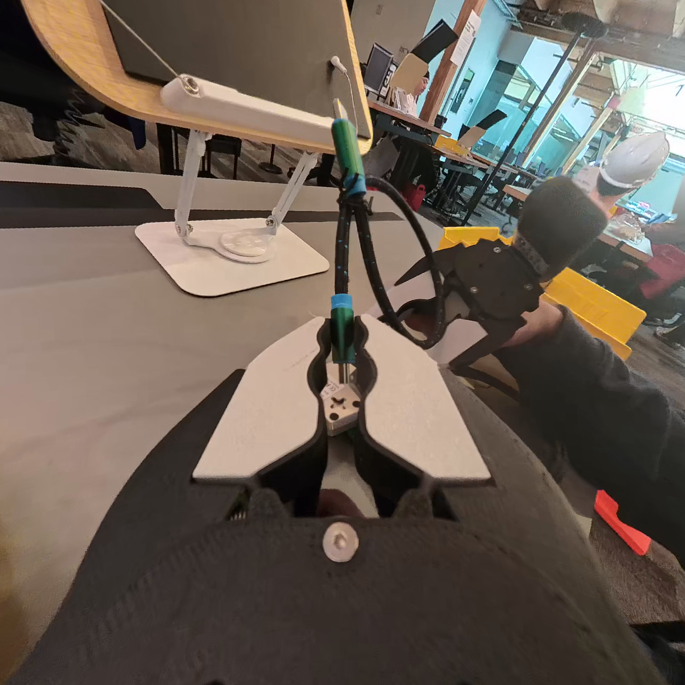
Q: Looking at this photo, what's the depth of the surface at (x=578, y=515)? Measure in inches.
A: 10.5 in.
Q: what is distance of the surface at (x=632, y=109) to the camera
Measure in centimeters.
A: 490.9 cm.
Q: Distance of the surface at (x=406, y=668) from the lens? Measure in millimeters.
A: 37 mm.
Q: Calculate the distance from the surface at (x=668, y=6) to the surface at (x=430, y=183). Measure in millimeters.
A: 4261 mm.
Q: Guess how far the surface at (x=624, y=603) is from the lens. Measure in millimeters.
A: 935 mm.
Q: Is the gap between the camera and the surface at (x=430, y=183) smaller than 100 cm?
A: Nope.
